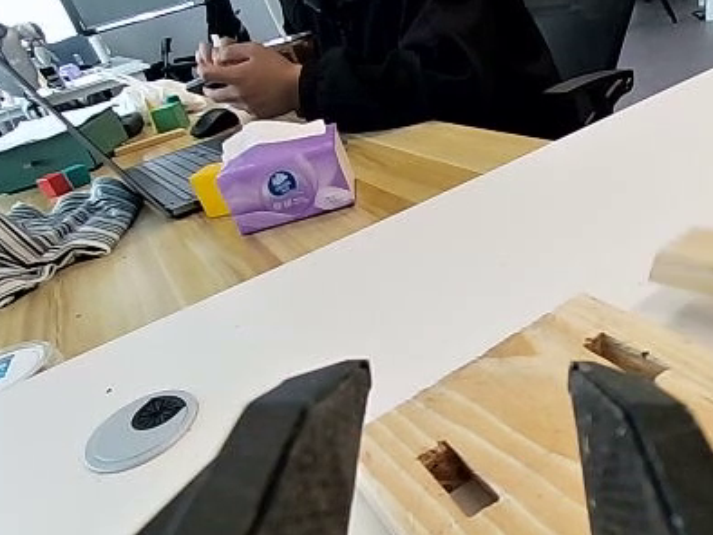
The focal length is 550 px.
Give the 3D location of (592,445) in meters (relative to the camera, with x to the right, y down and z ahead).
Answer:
(0.035, 0.027, 0.076)

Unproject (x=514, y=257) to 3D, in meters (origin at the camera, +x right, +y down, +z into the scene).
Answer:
(0.102, -0.007, 0.343)

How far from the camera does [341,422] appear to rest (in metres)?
0.083

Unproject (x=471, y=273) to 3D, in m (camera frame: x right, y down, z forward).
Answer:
(0.073, 0.004, 0.341)

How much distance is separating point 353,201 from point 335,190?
0.022 meters

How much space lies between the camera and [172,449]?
286 millimetres

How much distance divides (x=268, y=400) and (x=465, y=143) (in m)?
0.638

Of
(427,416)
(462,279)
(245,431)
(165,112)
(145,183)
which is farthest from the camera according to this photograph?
(165,112)

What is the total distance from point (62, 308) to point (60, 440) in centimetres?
23.6

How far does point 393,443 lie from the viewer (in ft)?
0.686

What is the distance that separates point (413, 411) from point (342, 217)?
1.172 ft

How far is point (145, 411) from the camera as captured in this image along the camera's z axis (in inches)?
12.64

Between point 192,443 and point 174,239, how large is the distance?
360mm

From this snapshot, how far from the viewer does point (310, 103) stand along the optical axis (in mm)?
898

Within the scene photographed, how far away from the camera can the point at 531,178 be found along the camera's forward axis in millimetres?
439

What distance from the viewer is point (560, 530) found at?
0.152 metres

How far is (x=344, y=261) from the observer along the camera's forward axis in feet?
1.341

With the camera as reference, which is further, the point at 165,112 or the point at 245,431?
the point at 165,112

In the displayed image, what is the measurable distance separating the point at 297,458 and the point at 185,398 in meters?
0.270

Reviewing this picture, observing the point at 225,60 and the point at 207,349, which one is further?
the point at 225,60

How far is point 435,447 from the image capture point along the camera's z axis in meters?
0.200

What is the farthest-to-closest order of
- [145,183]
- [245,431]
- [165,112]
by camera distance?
[165,112], [145,183], [245,431]
